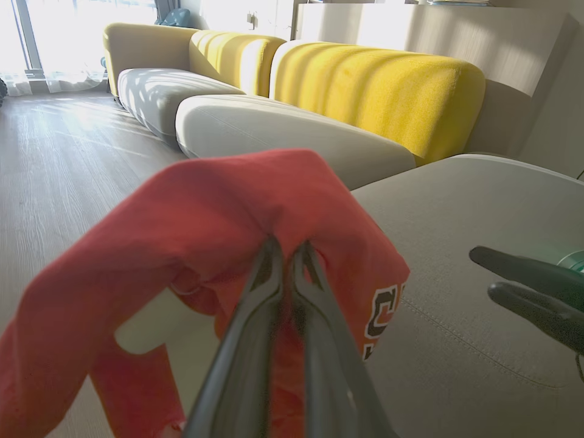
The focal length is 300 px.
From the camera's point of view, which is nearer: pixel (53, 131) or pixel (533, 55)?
pixel (533, 55)
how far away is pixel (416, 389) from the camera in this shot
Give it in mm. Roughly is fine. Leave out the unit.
444
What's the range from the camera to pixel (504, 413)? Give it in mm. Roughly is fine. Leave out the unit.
368
